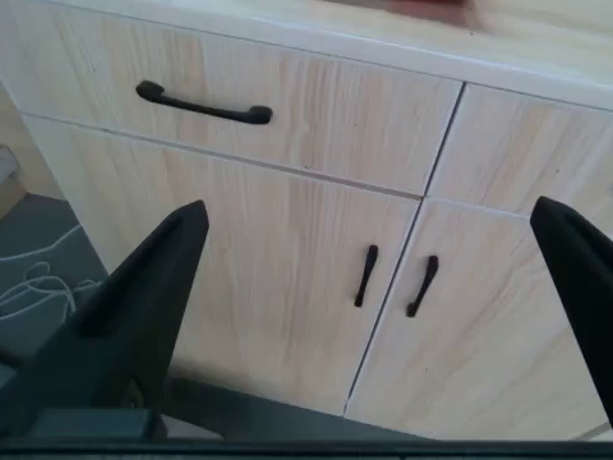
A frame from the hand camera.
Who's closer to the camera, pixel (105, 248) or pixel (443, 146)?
pixel (443, 146)
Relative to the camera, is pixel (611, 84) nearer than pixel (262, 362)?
Yes
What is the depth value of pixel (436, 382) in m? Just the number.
0.842
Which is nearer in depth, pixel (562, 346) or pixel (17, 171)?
pixel (562, 346)
